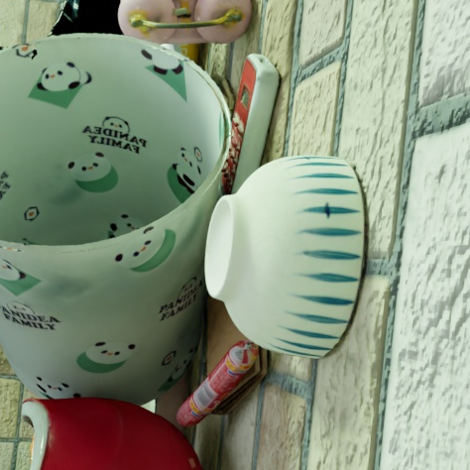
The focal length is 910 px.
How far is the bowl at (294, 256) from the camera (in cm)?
51.8
